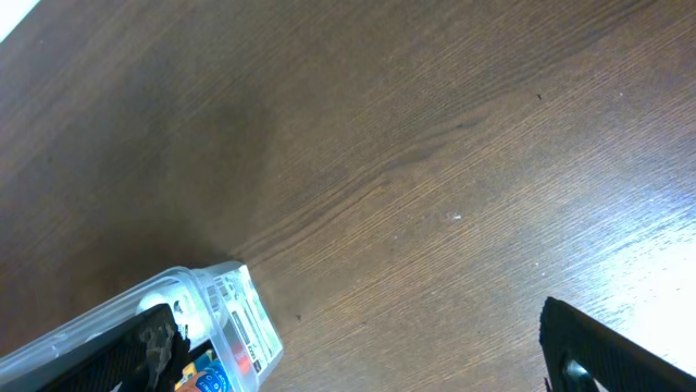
How far from the camera would you say the surface at (451, 133) is? 31.8 centimeters
depth from camera for the surface at (272, 212) 36.0 centimeters
Distance between the surface at (272, 212) and the surface at (562, 44) please 30.3 centimeters
distance from camera to the surface at (561, 201)? 29.8 centimeters
The surface at (75, 242) is how far from the camera? 42.1 centimeters
So how far is the surface at (601, 269) from the surface at (75, 242)? 55.5 centimeters
Depth to the surface at (408, 372), please. 33.1 centimeters
